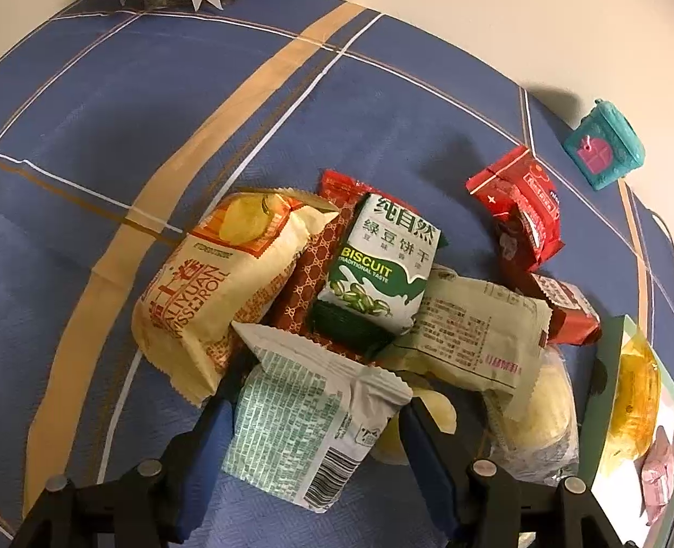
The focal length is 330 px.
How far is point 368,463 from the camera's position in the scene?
14.3 cm

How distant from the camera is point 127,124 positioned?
179 millimetres

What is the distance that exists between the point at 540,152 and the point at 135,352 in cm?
37.6

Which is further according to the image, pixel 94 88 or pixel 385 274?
pixel 94 88

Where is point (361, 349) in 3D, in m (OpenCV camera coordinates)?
(0.011, 0.033, 0.144)

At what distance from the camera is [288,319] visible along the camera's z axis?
133mm

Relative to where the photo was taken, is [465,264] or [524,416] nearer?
[524,416]

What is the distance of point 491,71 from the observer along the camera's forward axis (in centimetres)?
32.7

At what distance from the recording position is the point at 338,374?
106 mm

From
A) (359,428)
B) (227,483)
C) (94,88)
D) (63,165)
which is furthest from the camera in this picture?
(94,88)

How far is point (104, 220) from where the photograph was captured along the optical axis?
15.2cm

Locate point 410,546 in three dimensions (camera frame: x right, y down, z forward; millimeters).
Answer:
(43, 141, 130)

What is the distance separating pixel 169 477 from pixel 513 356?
0.479 ft

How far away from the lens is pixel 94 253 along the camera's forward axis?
0.144m

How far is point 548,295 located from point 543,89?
341 millimetres

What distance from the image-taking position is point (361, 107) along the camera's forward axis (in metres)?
0.229

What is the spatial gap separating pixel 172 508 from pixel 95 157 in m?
0.210
